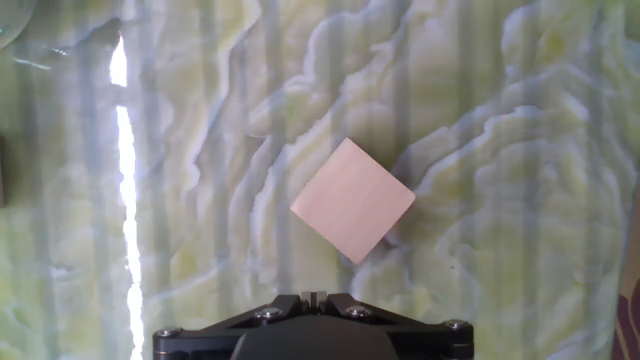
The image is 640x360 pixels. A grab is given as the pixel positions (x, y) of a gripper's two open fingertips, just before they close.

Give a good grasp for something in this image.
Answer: [[304, 156], [395, 232]]

